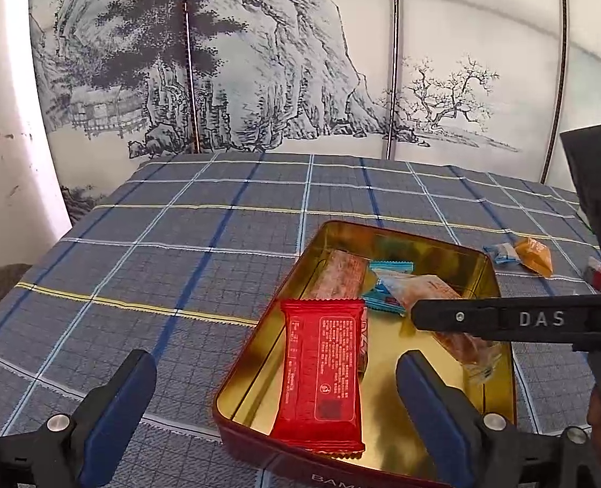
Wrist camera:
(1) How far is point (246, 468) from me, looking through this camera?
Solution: 17.0 cm.
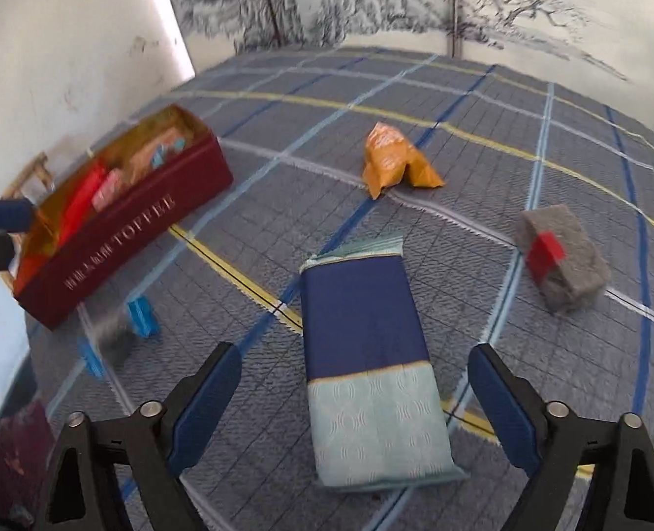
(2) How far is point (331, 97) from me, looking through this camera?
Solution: 33.1 cm.
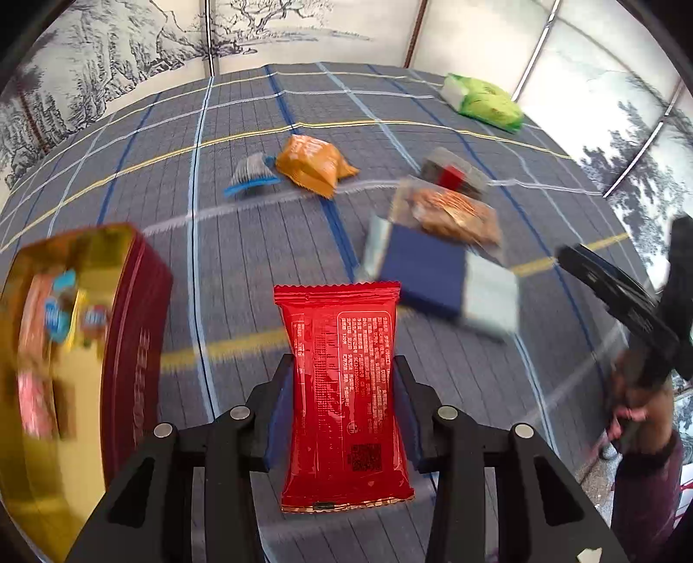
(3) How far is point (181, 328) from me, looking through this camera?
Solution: 14.2 cm.
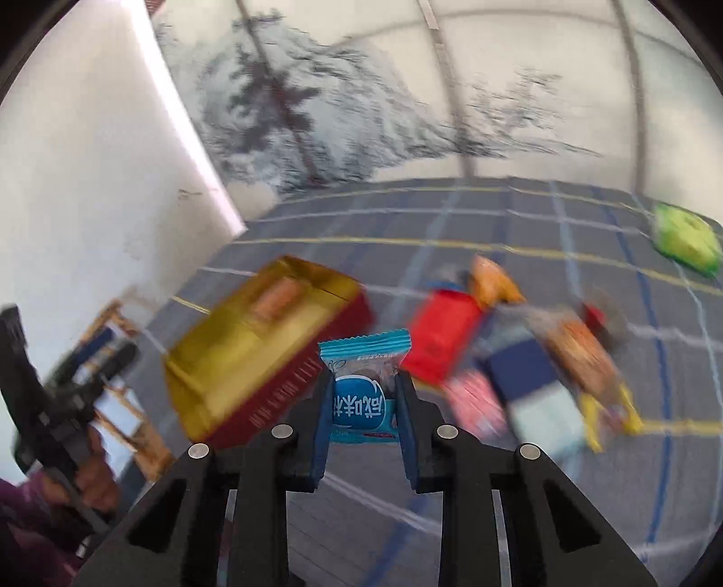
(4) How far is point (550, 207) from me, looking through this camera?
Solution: 37.5 cm.
